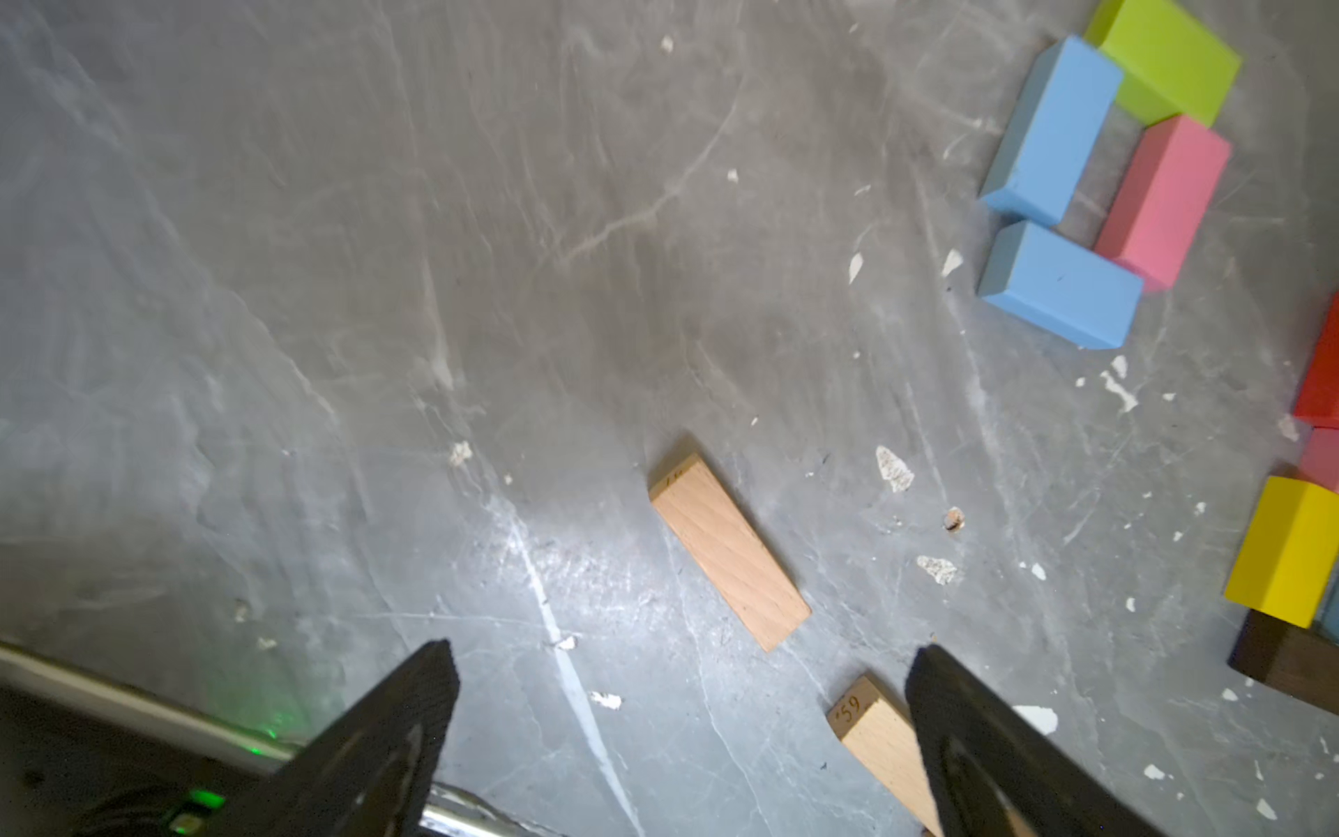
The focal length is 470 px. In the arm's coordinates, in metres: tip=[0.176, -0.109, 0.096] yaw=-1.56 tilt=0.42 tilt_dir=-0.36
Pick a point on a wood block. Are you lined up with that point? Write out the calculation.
Wood block: pixel (690, 498)
Spot straight below the gripper: (635, 520)
Gap right in the picture: about 0.020 m
Gap up in the picture: about 0.012 m
Picture right, in the arm's axes = (cos(yaw), sin(yaw)) = (cos(-1.56), sin(-1.56)) = (0.011, -1.000)
Picture up, in the arm's axes = (-sin(yaw), cos(yaw)) = (1.000, 0.011)
Move = gap right * picture right + gap up * picture up = 0.020 * (0.011, -1.000) + 0.012 * (1.000, 0.011) = (0.012, -0.020) m
Target = tip + move = (0.176, -0.109) + (0.012, -0.020) = (0.188, -0.129) m
Distance to move = sqrt(0.012^2 + (-0.020)^2) = 0.023 m
Lined up (within 0.02 m)? 0.023 >= 0.02, so no
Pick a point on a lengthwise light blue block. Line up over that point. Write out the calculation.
Lengthwise light blue block: pixel (1071, 85)
Spot straight below the gripper: (635, 520)
Gap right in the picture: about 0.172 m
Gap up in the picture: about 0.161 m
Picture right, in the arm's axes = (cos(yaw), sin(yaw)) = (cos(-1.56), sin(-1.56)) = (0.011, -1.000)
Picture up, in the arm's axes = (-sin(yaw), cos(yaw)) = (1.000, 0.011)
Move = gap right * picture right + gap up * picture up = 0.172 * (0.011, -1.000) + 0.161 * (1.000, 0.011) = (0.163, -0.170) m
Target = tip + move = (0.176, -0.109) + (0.163, -0.170) = (0.339, -0.279) m
Distance to move = sqrt(0.163^2 + (-0.170)^2) = 0.236 m
Lined up already (within 0.02 m)? 0.236 >= 0.02, so no
